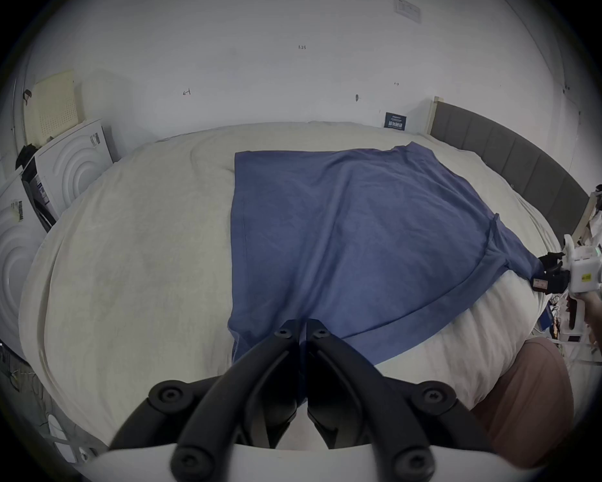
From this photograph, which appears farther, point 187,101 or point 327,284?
point 187,101

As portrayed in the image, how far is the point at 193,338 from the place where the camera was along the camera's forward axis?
0.487 ft

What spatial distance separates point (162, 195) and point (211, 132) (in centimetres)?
63.9

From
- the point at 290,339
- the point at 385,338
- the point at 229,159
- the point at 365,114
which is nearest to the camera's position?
the point at 290,339

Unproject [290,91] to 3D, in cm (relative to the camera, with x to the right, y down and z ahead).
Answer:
(-5.7, -83.9, 81.3)

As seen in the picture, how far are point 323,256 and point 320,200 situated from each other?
4.60 inches

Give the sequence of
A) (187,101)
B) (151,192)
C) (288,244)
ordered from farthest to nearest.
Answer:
(187,101) → (151,192) → (288,244)

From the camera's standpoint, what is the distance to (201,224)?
0.858 feet

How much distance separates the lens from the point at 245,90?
0.75 meters

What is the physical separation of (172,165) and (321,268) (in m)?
0.54

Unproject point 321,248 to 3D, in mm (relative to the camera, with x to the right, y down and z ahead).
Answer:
(25, 10, 228)

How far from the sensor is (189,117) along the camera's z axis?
0.76 metres

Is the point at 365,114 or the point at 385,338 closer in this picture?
the point at 385,338

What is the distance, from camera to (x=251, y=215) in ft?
0.90

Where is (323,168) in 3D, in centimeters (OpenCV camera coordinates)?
(4.9, -15.6, 37.8)

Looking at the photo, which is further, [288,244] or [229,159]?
[229,159]

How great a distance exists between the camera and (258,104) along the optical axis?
827 mm

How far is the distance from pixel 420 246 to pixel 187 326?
0.32 m

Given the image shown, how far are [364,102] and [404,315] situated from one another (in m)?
1.24

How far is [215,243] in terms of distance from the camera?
238 millimetres

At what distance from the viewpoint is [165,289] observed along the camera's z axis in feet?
0.60

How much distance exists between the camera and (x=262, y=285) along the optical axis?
19.5 centimetres

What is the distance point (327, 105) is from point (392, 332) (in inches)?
46.44
